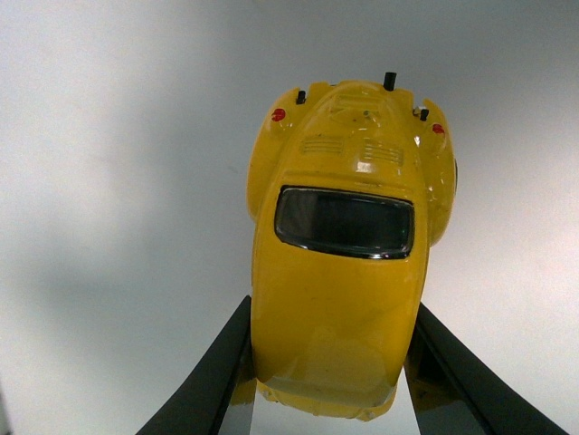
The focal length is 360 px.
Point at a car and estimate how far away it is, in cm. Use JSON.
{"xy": [353, 171], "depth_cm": 6.9}
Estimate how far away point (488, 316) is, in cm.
16.5
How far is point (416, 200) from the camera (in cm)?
7.0
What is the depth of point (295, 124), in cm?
8.2
